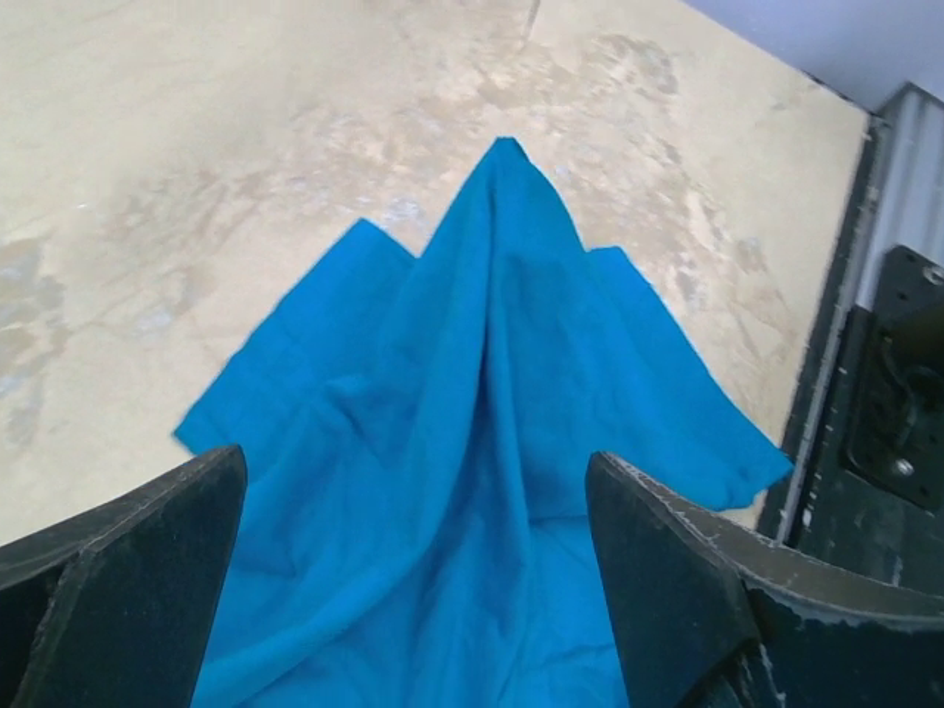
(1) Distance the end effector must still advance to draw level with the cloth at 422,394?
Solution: around 134 millimetres
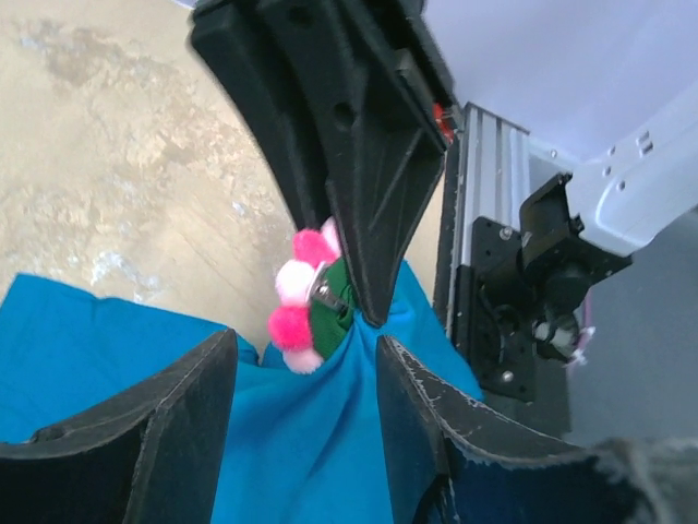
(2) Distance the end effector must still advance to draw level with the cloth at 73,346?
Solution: around 96 millimetres
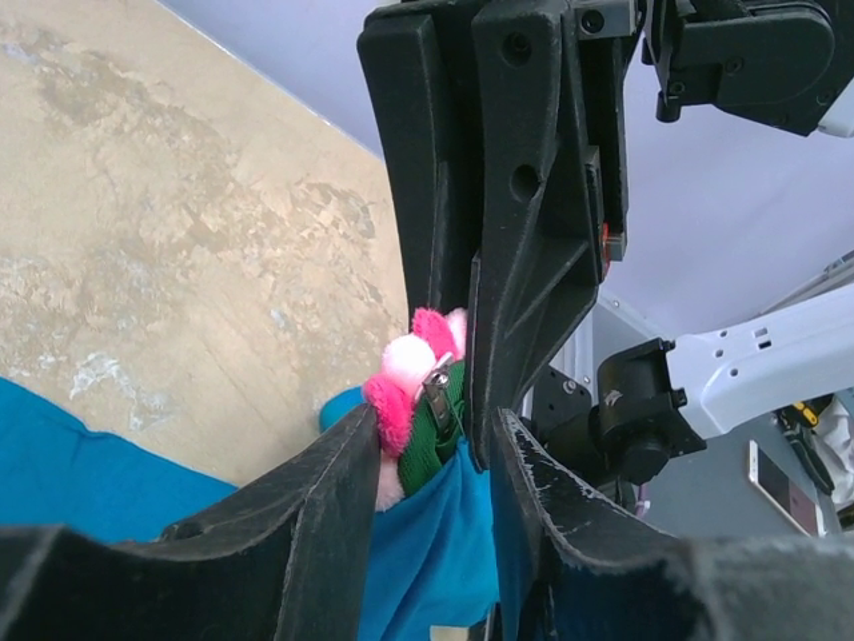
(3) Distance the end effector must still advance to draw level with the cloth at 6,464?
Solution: around 55 millimetres
